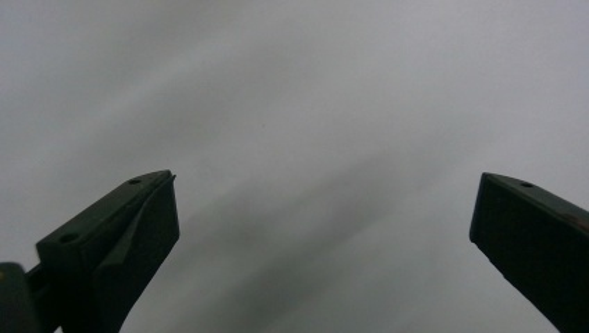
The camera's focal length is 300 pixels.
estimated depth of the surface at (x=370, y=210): 5.0 inches
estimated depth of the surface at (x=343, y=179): 5.0 inches
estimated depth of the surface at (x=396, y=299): 5.1 inches
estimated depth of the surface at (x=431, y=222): 5.1 inches
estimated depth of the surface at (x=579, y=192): 5.3 inches
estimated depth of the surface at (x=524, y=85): 5.1 inches
